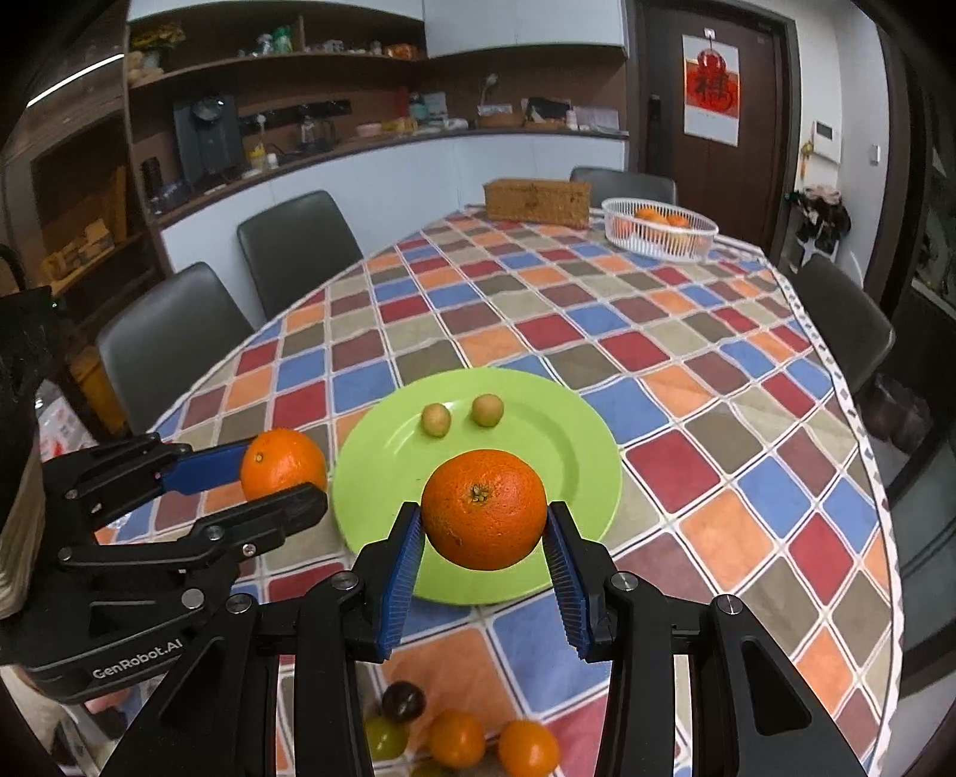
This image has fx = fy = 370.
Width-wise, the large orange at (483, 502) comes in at 4 cm.
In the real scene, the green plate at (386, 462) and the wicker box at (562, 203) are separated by 75 cm, point to point.
